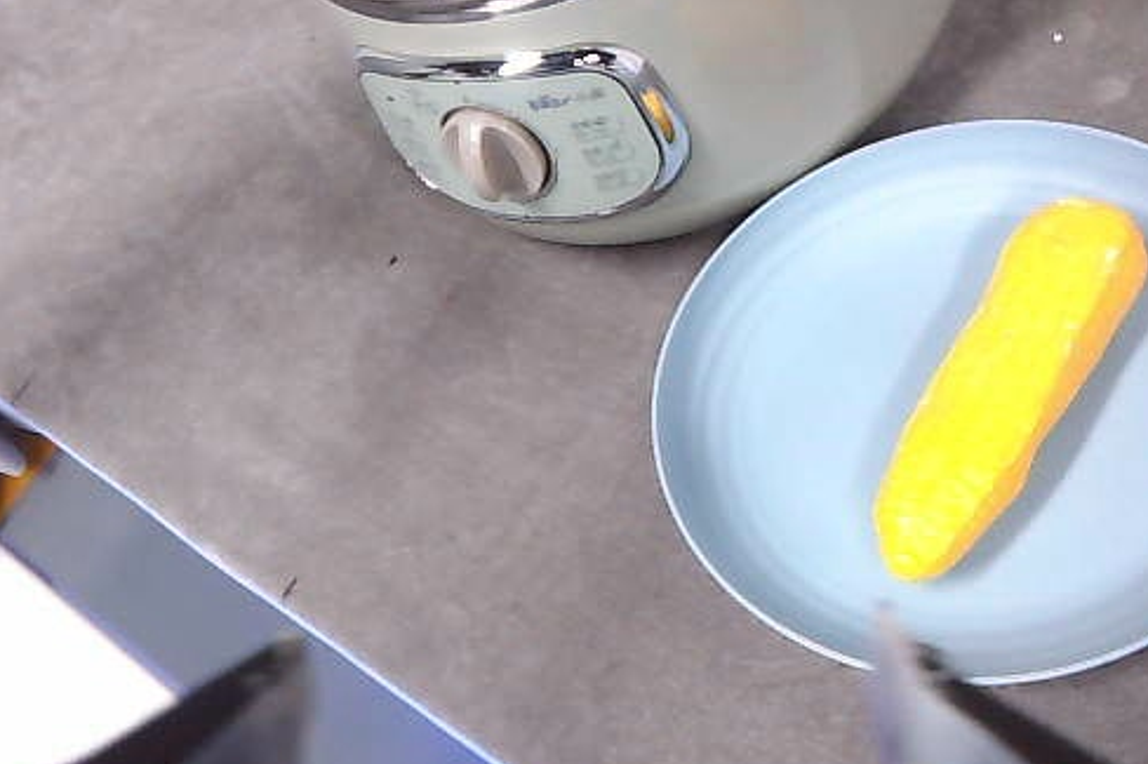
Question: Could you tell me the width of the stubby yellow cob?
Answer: The stubby yellow cob is roughly 3.6 cm across.

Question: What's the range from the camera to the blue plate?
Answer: Looking through the camera, the blue plate is about 38.4 cm away.

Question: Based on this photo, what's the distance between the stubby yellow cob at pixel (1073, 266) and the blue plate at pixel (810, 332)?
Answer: In the real scene, the stubby yellow cob at pixel (1073, 266) and the blue plate at pixel (810, 332) are separated by 9.3 cm, point to point.

